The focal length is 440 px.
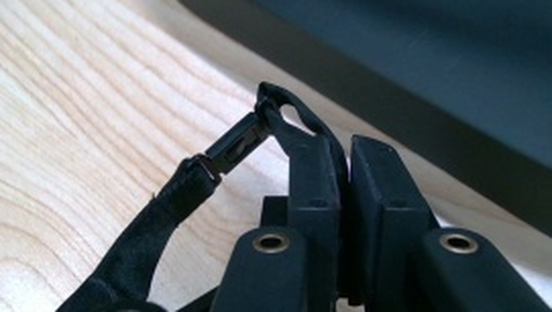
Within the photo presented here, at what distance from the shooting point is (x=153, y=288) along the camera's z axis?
0.434 feet

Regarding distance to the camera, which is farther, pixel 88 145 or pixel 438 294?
pixel 88 145

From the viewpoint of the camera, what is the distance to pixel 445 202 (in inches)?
5.25

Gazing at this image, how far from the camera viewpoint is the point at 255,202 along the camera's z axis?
0.142m

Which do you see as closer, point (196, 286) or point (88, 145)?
point (196, 286)

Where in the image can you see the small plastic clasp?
[239,139]

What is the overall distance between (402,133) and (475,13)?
0.219 feet

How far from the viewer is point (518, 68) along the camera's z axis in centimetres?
15.1

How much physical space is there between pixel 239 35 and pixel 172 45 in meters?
0.030

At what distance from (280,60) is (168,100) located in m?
0.044

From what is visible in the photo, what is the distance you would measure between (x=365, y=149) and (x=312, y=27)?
90 millimetres

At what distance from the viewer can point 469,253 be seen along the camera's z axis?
0.065 metres

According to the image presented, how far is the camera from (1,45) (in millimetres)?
193

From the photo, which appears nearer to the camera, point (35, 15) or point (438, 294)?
point (438, 294)

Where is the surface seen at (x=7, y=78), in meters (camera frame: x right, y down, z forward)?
(-0.107, -0.031, 0.183)

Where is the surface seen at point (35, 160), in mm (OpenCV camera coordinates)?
(-84, 1, 161)

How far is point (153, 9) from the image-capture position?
0.193m

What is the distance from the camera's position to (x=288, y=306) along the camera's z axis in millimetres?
57
